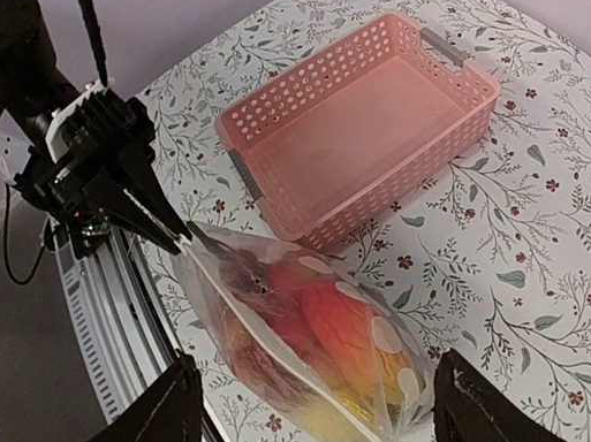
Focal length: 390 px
Tell me which way, left or right, the TCP should go for the basket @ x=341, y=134.
[A] right
[B] left
Answer: A
What is the distance between the camera and the bag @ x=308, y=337?
[A] 23 cm
[B] 15 cm
[C] 35 cm
[D] 53 cm
Answer: A
